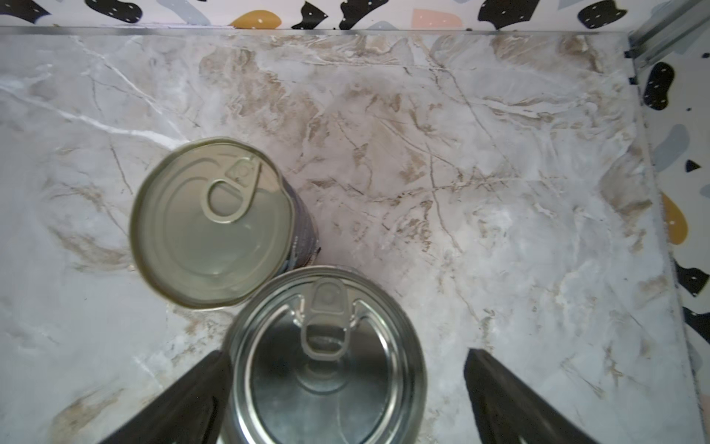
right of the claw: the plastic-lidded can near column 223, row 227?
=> nope
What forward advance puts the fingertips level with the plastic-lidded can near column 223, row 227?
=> approximately 0.038 metres
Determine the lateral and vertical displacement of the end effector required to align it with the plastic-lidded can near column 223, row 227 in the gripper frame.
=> left: 0.059 metres / up: 0.034 metres
